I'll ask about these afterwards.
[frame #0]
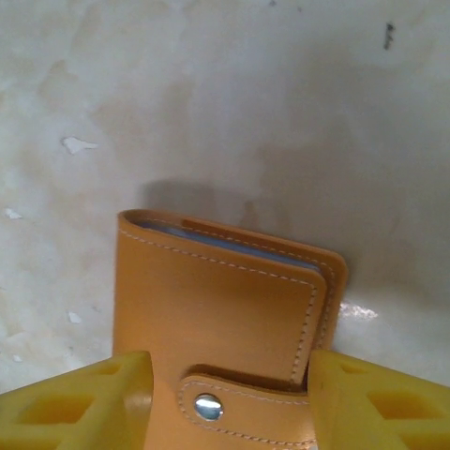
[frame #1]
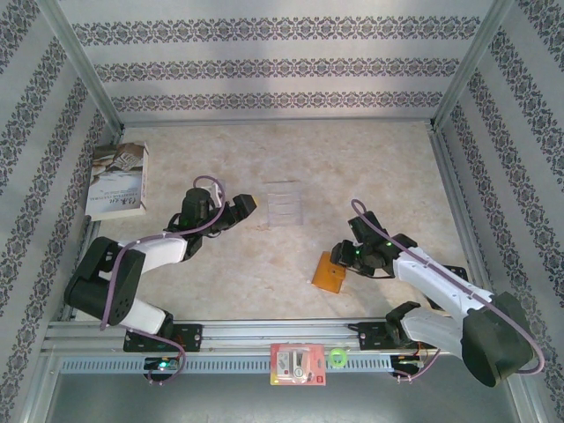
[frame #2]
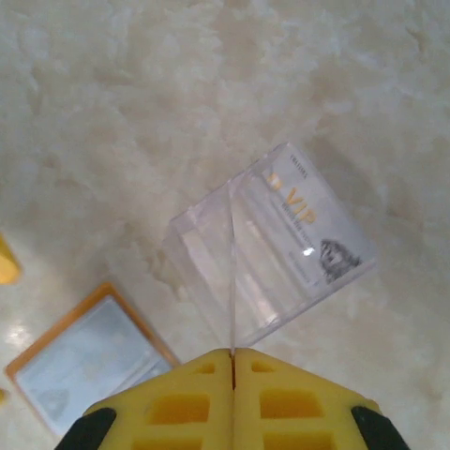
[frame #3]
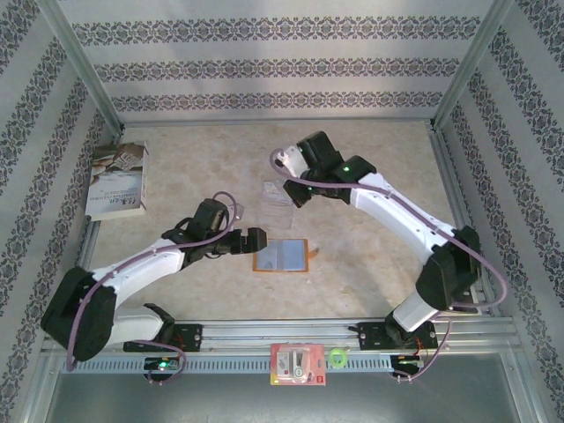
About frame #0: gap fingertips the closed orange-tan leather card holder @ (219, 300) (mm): 23
